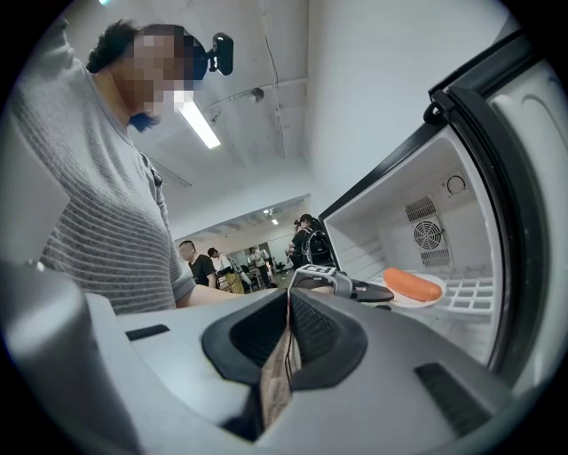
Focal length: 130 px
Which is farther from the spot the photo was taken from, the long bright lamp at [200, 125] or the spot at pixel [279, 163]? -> The spot at pixel [279, 163]
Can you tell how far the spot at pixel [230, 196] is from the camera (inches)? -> 113.3 in
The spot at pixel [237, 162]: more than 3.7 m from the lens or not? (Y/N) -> N
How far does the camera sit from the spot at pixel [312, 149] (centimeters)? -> 222.4 cm
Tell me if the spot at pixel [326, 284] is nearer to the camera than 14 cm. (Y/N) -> N
